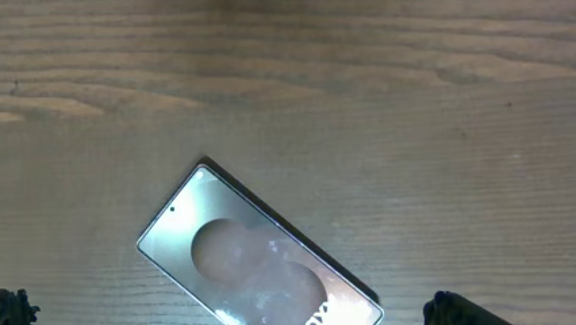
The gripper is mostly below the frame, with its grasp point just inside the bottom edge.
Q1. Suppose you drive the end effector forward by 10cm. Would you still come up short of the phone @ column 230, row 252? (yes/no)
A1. yes

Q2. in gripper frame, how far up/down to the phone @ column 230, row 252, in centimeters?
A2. down by 11.6

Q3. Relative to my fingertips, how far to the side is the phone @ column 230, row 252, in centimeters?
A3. right by 0.4

